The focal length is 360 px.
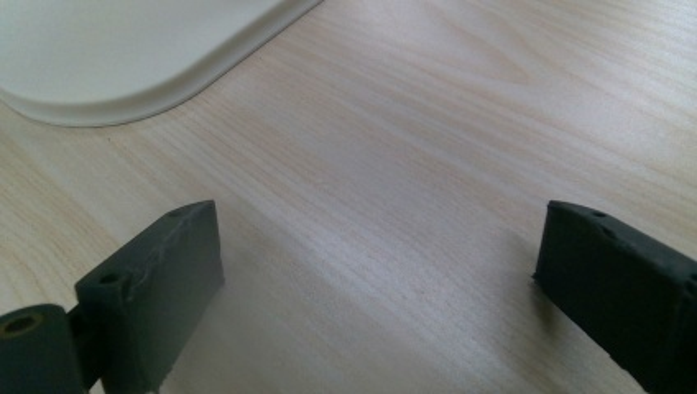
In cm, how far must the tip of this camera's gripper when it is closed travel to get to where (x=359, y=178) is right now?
1.4

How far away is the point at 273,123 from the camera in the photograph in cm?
12.5

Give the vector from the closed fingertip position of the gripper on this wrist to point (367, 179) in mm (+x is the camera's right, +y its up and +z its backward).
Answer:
(-3, 12, -2)

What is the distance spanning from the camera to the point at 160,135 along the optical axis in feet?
0.400

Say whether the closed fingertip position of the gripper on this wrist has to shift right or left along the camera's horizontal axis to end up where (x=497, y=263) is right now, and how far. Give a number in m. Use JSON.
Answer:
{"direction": "right", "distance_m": 0.034}

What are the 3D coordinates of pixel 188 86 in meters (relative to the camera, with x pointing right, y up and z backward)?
(-0.057, 0.039, -0.126)

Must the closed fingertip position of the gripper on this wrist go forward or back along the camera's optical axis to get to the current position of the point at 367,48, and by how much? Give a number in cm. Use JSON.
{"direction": "forward", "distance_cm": 3.1}

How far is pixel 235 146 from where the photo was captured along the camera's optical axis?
12.0 centimetres

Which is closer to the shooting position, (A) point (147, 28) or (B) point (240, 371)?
(B) point (240, 371)

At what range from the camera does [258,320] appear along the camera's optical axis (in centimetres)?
9.4

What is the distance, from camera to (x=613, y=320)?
0.067 m

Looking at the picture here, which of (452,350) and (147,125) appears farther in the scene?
(147,125)

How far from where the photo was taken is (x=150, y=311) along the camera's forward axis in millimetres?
60

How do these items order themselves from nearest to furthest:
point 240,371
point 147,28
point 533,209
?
point 240,371, point 533,209, point 147,28

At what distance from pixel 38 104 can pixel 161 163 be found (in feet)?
0.152

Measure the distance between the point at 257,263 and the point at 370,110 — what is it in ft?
0.215

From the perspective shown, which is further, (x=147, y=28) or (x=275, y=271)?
(x=147, y=28)

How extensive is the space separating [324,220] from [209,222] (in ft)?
0.116

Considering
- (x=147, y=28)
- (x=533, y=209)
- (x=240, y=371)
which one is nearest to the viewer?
(x=240, y=371)

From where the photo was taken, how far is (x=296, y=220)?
0.107 metres

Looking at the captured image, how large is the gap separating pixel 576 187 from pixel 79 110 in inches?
6.47

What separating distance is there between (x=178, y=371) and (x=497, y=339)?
0.265 feet

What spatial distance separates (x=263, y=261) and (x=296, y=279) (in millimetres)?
11

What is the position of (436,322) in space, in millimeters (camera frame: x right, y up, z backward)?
(23, -33, -94)

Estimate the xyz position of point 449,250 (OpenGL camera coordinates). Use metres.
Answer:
(0.029, -0.016, -0.103)

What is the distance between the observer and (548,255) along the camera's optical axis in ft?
0.275

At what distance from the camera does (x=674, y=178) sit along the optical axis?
0.115 m
